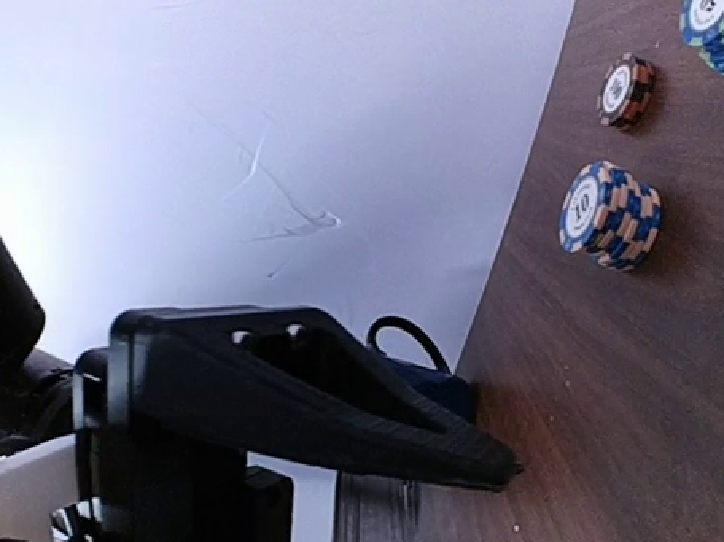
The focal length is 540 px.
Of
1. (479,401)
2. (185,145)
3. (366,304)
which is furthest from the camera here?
(366,304)

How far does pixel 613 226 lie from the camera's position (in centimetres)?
19.9

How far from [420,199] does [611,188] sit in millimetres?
270

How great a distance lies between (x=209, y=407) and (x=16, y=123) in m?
0.484

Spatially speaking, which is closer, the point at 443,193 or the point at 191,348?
the point at 191,348

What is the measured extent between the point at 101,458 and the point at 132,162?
39.7 cm

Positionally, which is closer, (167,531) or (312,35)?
(167,531)

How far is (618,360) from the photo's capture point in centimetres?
20.4

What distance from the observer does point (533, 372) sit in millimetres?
285

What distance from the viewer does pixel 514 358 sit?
12.49 inches

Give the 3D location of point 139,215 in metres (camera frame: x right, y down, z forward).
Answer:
(-0.204, -0.053, 0.468)

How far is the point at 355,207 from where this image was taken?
1.526ft

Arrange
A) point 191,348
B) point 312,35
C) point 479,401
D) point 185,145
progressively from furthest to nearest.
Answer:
point 185,145
point 312,35
point 479,401
point 191,348

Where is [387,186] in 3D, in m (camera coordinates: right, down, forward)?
(0.022, -0.072, 0.459)

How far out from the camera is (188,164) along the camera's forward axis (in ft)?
1.495

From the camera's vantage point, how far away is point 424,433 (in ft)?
0.345

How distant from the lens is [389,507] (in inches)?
3.93

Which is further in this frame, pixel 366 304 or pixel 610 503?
pixel 366 304

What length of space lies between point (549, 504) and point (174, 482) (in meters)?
0.176

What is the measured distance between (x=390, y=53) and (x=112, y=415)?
0.390 metres

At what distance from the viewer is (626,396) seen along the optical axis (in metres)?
0.191

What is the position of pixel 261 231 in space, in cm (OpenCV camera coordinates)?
(-8.8, -3.5, 47.2)

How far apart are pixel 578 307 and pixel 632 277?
0.048 meters
